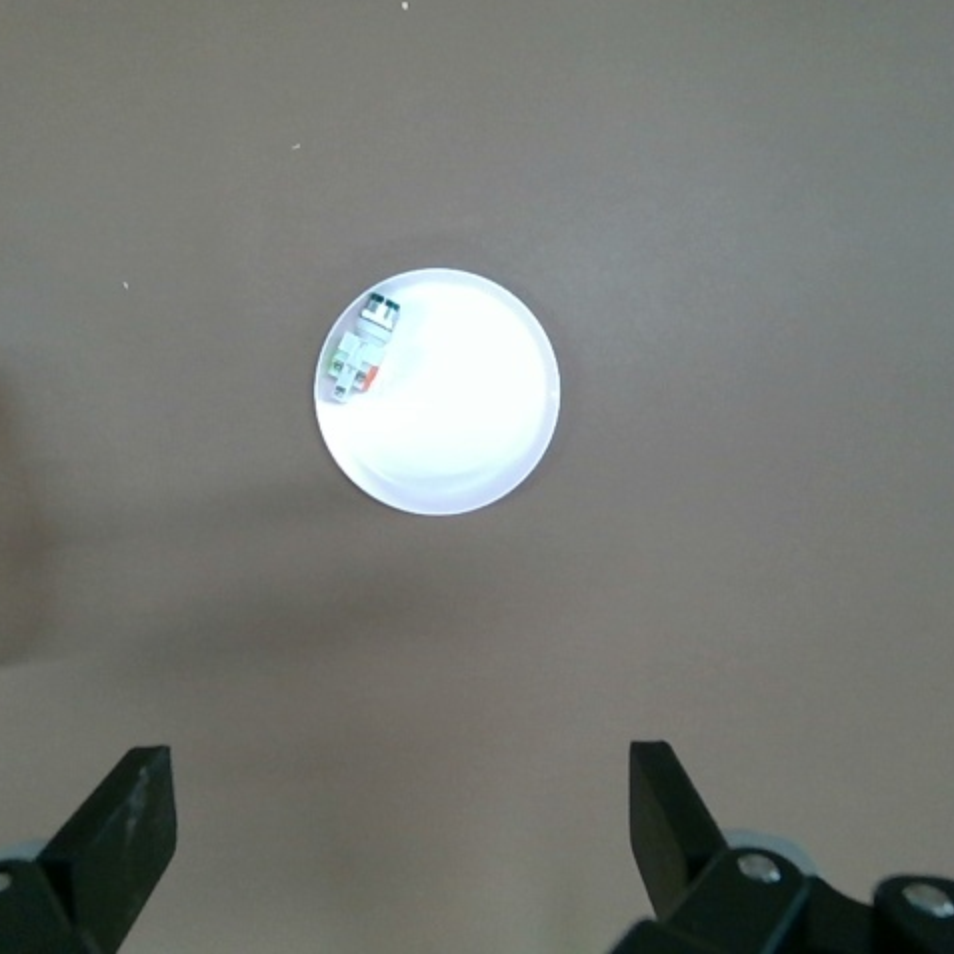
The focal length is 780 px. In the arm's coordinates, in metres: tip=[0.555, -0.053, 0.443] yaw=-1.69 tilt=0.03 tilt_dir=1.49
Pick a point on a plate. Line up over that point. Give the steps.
Plate: at (451, 429)
Spot straight below the gripper: (452, 487)
Gap right in the image ≈ 0.000 m
Gap up in the image ≈ 0.045 m
Image right, in the arm's axes = (cos(yaw), sin(yaw)) = (cos(-1.69), sin(-1.69)) = (-0.119, -0.993)
Image up, in the arm's axes = (-sin(yaw), cos(yaw)) = (0.993, -0.119)
Move = gap right × image right + gap up × image up = 0.000 × (-0.119, -0.993) + 0.045 × (0.993, -0.119) = (0.045, -0.005) m
Goal = tip + move = (0.555, -0.053) + (0.045, -0.005) = (0.600, -0.058) m
Distance to move = √(0.045² + (-0.005)²) = 0.045 m
Lined up before the move (within 0.02 m)? 0.045 ≥ 0.02, so no
